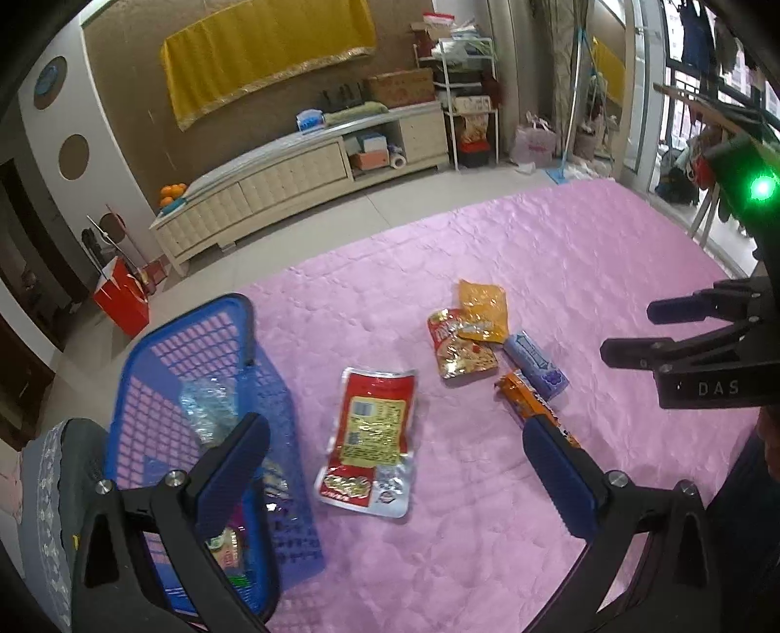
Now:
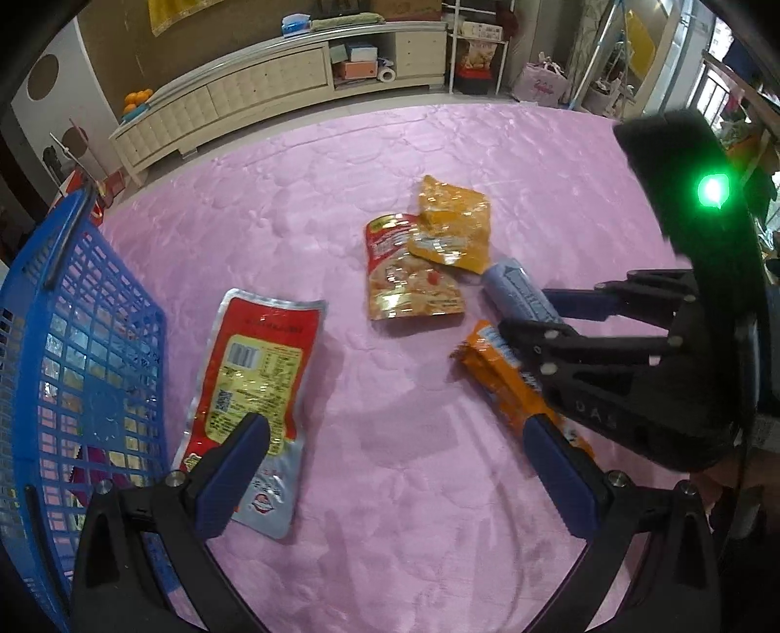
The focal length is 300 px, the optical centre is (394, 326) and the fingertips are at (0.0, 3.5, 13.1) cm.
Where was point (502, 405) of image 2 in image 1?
[522, 412]
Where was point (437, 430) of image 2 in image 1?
[493, 435]
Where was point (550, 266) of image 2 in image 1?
[548, 326]
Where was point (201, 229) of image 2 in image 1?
[301, 326]
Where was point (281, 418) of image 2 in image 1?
[396, 442]
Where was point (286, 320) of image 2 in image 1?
[391, 384]
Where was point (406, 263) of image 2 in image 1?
[458, 342]
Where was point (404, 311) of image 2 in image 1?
[462, 371]
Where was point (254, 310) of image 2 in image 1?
[366, 380]
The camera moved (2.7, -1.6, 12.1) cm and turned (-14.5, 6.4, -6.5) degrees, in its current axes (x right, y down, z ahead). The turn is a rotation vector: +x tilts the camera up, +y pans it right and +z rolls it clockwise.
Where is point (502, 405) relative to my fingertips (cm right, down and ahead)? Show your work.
Match in image 1: (522, 412)
Lens distortion: too large to triangulate
Depth ≈ 15.3 cm
Right of the camera ≈ 5.9 cm
Down from the camera ≈ 4.3 cm
Offset = (right, down, depth) − fingertips = (5.9, 4.3, 15.3) − (0.0, 3.5, 13.1) = (5.9, 0.8, 2.2) cm
Would closing now pinch that exact spot? no
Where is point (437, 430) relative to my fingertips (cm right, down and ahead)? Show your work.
Match in image 1: (493, 435)
Lens distortion: too large to triangulate
Depth ≈ 15.8 cm
Right of the camera ≈ 2.3 cm
Down from the camera ≈ 5.8 cm
Offset = (right, down, depth) − fingertips = (2.3, 5.8, 15.8) − (0.0, 3.5, 13.1) = (2.3, 2.3, 2.7) cm
Would closing now pinch that exact spot? no
